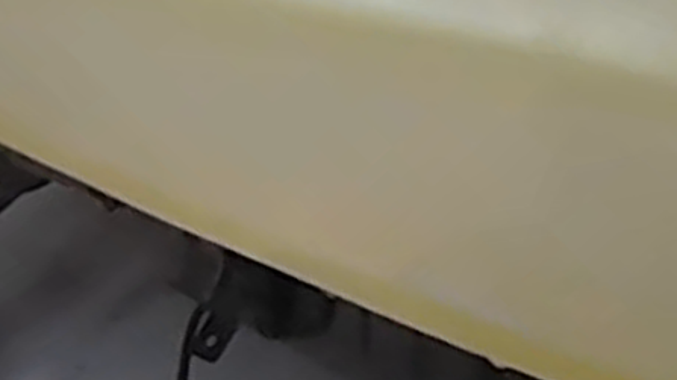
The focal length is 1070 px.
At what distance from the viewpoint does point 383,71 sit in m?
0.405

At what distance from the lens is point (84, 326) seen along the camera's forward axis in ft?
5.037

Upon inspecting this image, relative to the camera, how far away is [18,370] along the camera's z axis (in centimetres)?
145.9

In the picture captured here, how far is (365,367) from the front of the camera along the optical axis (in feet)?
2.565

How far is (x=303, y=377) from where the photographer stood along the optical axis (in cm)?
138.6

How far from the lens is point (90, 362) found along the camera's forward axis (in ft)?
4.805

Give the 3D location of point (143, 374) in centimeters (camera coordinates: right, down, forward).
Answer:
(-26.5, 25.1, 143.5)

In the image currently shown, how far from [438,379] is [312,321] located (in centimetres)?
11.3

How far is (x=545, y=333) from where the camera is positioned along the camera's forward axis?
394 millimetres

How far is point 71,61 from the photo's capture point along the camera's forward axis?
55.6 centimetres

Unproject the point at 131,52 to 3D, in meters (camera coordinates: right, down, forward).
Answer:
(-0.098, -0.065, 0.502)

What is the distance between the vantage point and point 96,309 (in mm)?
1571

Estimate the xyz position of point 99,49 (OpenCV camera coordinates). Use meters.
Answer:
(-0.119, -0.070, 0.526)
